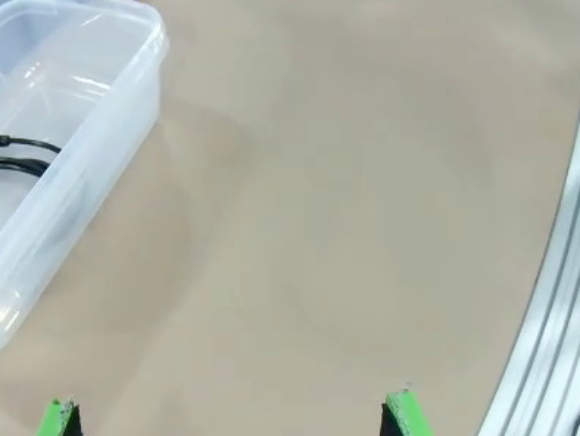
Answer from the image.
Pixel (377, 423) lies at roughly 38.4 centimeters from the camera.
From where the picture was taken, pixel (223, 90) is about 53.8 centimeters away.
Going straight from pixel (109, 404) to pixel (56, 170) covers 18.2 centimeters.
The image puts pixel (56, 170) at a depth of 34.6 centimeters.
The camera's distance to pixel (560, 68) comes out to 60.6 centimeters.
